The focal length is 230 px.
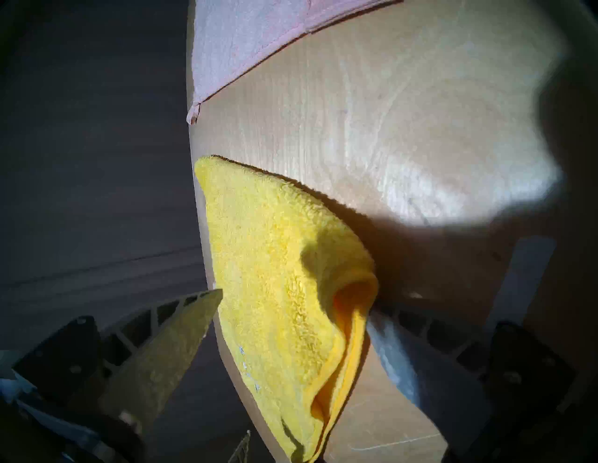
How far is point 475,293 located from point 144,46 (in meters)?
1.09

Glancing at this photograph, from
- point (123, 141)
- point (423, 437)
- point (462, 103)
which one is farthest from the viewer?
point (123, 141)

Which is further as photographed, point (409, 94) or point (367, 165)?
point (367, 165)

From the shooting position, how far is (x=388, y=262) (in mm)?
96

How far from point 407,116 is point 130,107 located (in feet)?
3.27

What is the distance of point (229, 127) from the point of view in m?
0.23

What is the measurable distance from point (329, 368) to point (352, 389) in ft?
0.10

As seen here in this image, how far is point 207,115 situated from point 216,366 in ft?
4.92

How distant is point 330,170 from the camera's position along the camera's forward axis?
115 mm

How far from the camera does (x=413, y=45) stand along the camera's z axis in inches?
2.64

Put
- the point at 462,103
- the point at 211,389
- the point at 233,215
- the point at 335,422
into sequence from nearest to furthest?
the point at 462,103
the point at 335,422
the point at 233,215
the point at 211,389

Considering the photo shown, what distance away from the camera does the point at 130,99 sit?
71.2 centimetres

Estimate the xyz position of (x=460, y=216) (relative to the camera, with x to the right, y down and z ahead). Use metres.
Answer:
(0.053, -0.004, 0.068)

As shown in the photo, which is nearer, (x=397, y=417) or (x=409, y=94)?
(x=409, y=94)

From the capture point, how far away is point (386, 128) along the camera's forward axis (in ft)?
0.28

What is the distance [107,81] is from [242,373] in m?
1.00

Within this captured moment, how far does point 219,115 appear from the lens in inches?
9.69

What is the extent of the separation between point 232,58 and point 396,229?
0.20 m

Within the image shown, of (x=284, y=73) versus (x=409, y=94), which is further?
(x=284, y=73)

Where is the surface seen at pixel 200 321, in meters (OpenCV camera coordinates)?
(-0.040, 0.039, 0.092)

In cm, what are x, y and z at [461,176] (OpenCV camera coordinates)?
(5.2, -1.7, 6.5)

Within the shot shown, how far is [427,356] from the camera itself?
62mm

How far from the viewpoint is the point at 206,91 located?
257 millimetres
